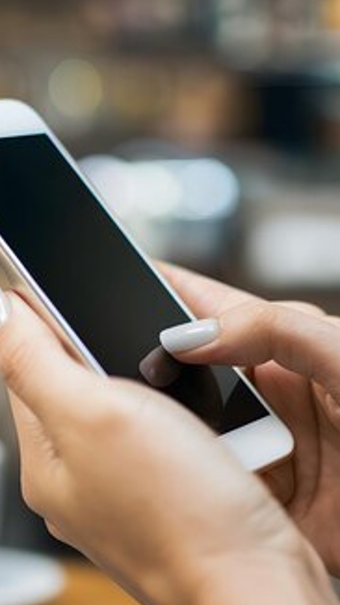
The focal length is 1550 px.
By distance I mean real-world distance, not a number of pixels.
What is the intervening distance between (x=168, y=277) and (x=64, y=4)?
5.27m

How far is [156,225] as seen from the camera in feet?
17.7

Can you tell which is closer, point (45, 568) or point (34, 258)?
point (34, 258)

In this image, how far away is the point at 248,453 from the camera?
34.5 inches

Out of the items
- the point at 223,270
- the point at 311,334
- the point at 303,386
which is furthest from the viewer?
the point at 223,270

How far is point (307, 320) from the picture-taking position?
0.82 metres

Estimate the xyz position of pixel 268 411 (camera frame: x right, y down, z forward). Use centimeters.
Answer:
(6, 6, 89)

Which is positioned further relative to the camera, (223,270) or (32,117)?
(223,270)

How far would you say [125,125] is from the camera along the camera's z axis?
6060 millimetres

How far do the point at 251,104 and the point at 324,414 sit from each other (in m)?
5.30

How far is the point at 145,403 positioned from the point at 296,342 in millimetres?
167

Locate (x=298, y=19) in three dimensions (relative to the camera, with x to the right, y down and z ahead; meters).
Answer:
(0.50, -1.10, 6.02)

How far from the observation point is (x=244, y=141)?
20.2 feet

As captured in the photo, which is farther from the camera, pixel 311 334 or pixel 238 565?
pixel 311 334

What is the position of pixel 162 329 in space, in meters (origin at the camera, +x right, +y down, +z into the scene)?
(0.00, 0.02, 0.90)

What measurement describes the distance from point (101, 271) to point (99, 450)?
259 millimetres

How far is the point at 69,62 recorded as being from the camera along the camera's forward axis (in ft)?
20.1

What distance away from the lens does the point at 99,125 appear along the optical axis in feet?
19.7

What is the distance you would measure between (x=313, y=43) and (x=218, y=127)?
0.50 meters

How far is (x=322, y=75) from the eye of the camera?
611 cm

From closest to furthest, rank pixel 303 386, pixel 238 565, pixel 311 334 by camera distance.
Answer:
pixel 238 565 → pixel 311 334 → pixel 303 386

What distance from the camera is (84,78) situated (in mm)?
6163

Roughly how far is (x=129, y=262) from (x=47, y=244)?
0.18 ft
